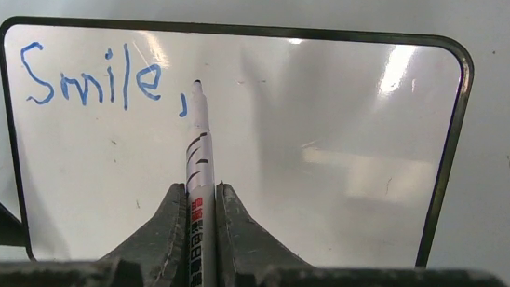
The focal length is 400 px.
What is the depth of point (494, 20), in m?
0.421
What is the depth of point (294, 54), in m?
0.227
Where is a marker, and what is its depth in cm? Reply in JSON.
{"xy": [197, 239], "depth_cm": 9.4}
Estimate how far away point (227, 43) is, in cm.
23.5
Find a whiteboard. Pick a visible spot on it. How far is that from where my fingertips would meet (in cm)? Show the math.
Where the fingertips would meet: pixel (203, 194), depth ≈ 14.9 cm
Whiteboard: pixel (337, 103), depth ≈ 22.9 cm
Ahead = object depth − fingertip depth = 22.9 − 14.9 = 8.0 cm
Right of the fingertips ≈ 7.6 cm
Down from the fingertips ≈ -4.2 cm
Total distance = √(ahead² + right² + down²) = √(8.0² + 7.6² + (-4.2)²) = 11.8 cm
